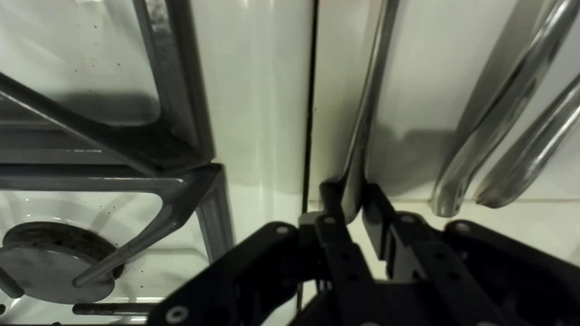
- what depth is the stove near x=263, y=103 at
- Around 146 mm.
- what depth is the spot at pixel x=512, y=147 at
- Around 157 mm.
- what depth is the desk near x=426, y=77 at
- Around 135 mm.
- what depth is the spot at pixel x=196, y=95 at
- Around 143 mm.
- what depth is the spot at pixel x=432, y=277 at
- Around 89 mm.
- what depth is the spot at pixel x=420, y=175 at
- Around 170 mm.
